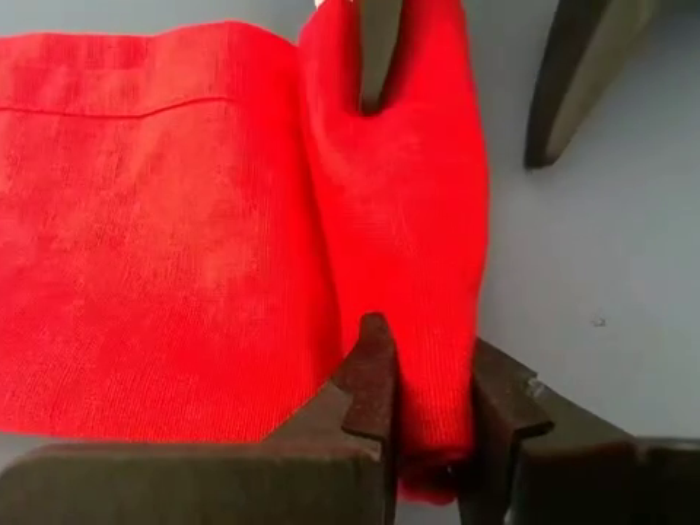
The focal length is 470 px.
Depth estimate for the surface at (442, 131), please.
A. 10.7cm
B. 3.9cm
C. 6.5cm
A
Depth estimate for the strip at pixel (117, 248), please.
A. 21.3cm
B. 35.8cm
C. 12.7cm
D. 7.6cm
C
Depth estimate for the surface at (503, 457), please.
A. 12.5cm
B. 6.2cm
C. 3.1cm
B
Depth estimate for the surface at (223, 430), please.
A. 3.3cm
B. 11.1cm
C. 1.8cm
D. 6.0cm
B
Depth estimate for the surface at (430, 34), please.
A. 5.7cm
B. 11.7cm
B
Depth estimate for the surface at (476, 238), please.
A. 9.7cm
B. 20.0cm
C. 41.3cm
A
